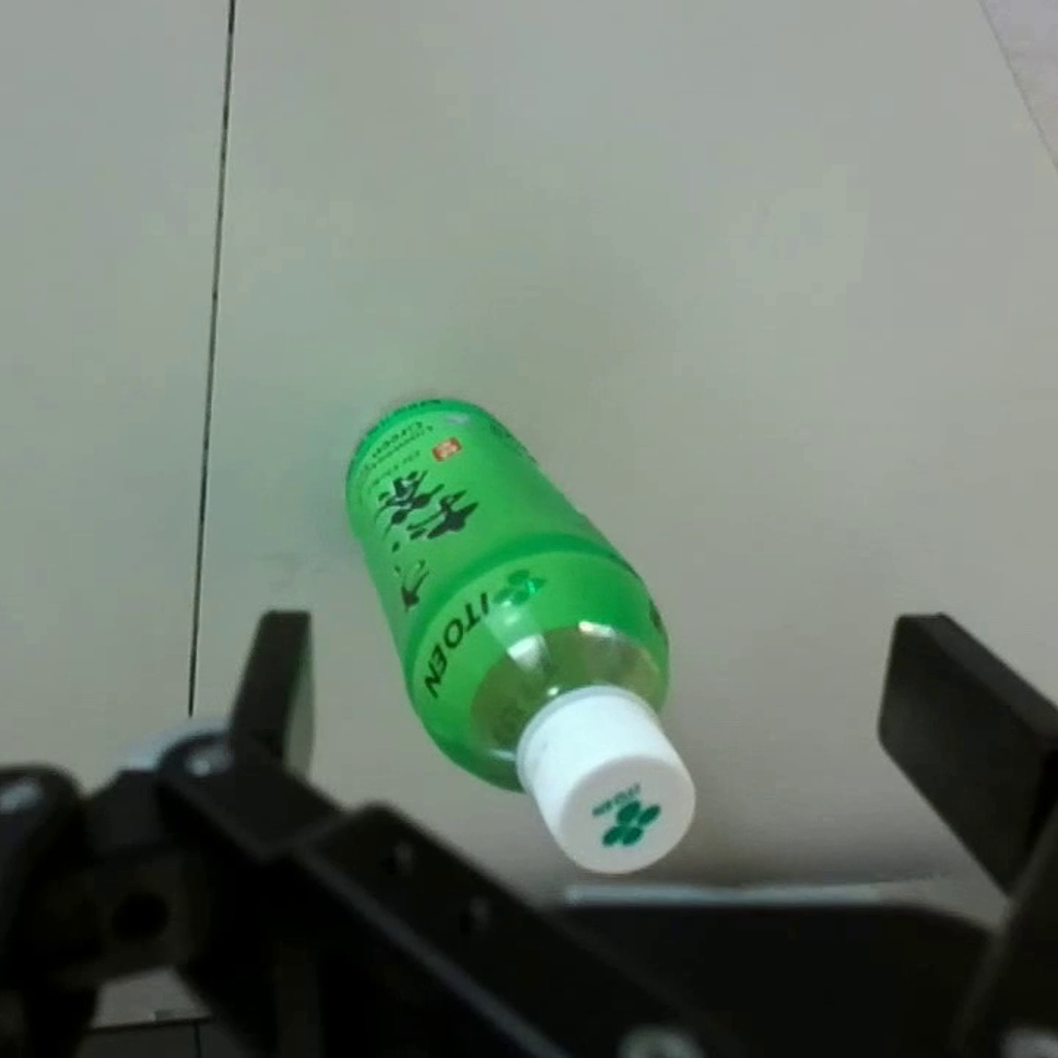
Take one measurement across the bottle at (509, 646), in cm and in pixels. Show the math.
Physical span ≈ 6.4 cm
Edges: (423, 722), (617, 554)
Span in the image = √((617 − 423)² + (722 − 554)²) = 257 px
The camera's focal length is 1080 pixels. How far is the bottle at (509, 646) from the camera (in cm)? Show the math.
Depth = focal length × physical span / span in the image = 1080 × 6.4 / 257 = 26.9 cm
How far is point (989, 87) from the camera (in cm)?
38.9
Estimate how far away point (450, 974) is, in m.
0.08
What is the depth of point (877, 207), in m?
0.40
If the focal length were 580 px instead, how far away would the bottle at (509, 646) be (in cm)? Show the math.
Depth = focal length × physical span / span in the image = 580 × 6.4 / 257 = 14.4 cm
